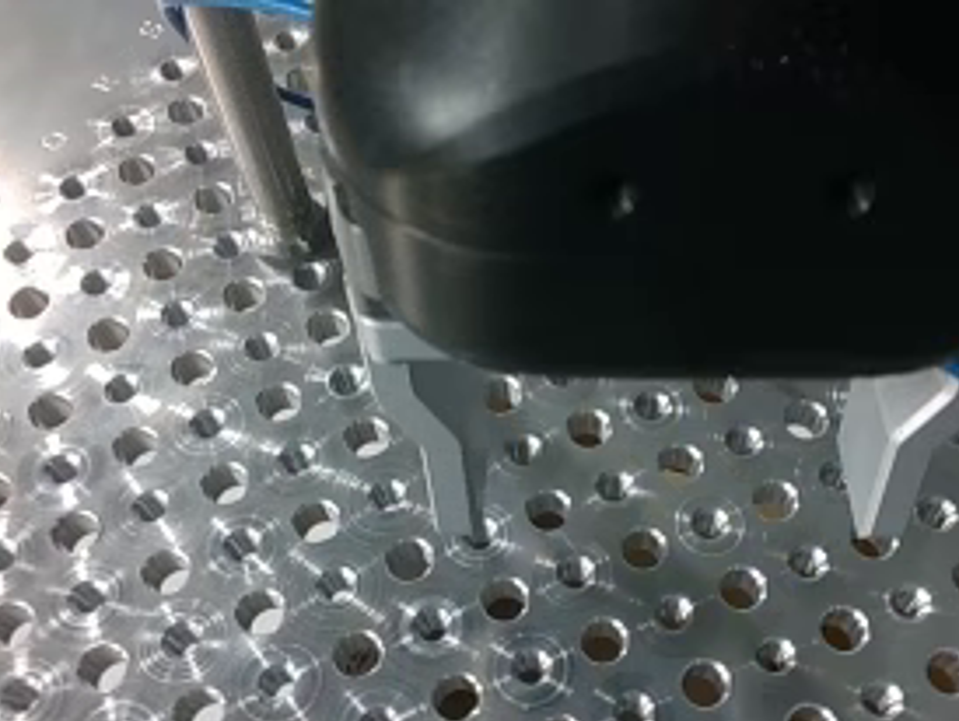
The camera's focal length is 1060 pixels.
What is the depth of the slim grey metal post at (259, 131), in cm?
21.2
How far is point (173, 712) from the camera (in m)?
0.188
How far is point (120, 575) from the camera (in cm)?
20.0
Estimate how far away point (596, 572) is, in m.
0.202
